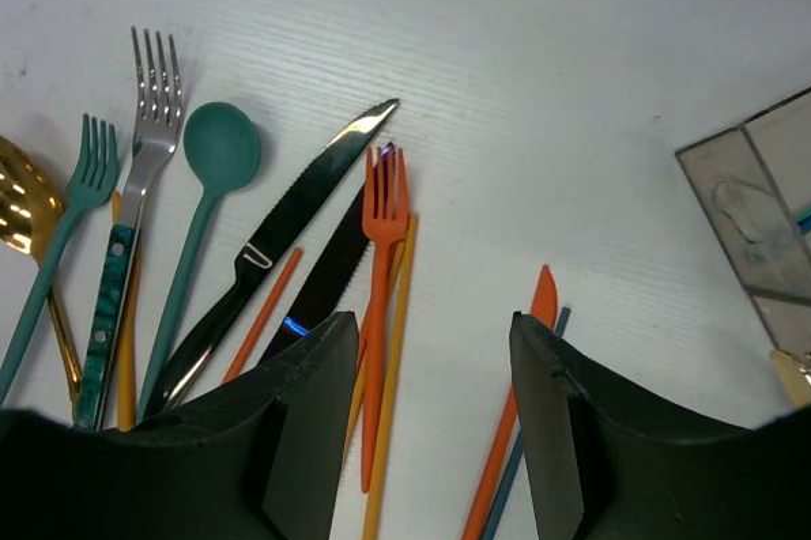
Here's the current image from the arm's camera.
- What is the current distance between the fingertips and the orange fork near [385, 197] in cm? Roughly is fine. Leave out the unit.
= 13
- Determine if the teal spoon near [222, 142] is positioned left of the end effector. True or false?
= true
- Teleop check — nudging the hand 7 centimeters forward, would it still be short of the teal spoon near [222, 142]? True or false?
= true
- Tell me which way, left or right, the TCP should go for the silver fork near [158, 105].
= left
- What's the left-right separation from the fingertips to the black knife near [313, 187] in cm? Roughly is fine. Leave out the unit. Positive means right.
= -6
